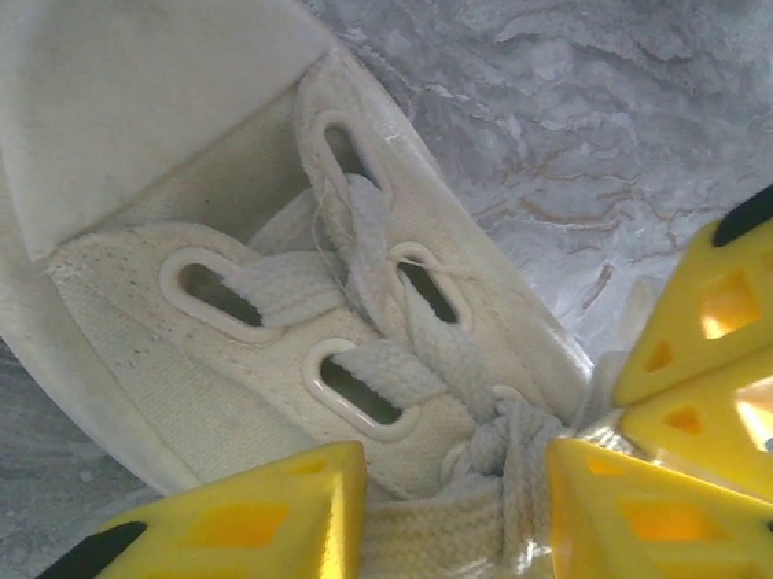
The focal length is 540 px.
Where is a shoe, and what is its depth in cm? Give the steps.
Position in the image: (249, 277)
Opposite edges: (32, 373), (392, 103)
Size in pixels = sqrt((392 - 32)**2 + (373 - 103)**2) = 450 px
Physical size ~ 9.0 cm
Distance from the camera = focal length * physical size / size in pixels = 540 * 9.0 / 450 = 10.8 cm
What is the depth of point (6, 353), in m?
0.120
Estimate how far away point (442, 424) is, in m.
0.101
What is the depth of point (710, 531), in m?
0.065
